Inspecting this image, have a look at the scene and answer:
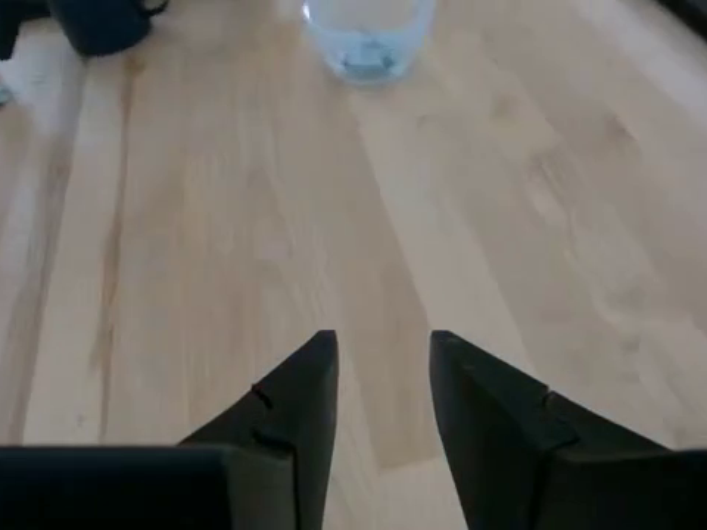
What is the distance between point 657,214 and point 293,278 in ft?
0.771

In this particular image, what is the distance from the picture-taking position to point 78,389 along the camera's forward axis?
10.42 inches

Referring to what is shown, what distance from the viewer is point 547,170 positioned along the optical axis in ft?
1.105

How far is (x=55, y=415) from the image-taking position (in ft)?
0.841

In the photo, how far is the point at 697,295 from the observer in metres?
0.275

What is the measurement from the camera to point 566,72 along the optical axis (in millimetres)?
396

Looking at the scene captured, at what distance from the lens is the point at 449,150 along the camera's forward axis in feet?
1.161

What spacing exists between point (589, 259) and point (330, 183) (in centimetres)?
17.6

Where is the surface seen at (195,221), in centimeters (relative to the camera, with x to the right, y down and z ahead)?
(-11.2, -3.1, 33.1)

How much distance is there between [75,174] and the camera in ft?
1.207

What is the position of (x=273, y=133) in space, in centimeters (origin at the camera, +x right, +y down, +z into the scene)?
(-6.5, -10.5, 37.9)

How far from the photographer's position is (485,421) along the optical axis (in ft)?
0.247

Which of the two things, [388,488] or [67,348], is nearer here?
[388,488]

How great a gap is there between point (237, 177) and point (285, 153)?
41mm

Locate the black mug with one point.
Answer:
[105, 18]

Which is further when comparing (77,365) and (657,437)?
(77,365)

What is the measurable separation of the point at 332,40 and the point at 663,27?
0.953 feet

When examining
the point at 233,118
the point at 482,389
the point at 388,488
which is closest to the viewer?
the point at 482,389
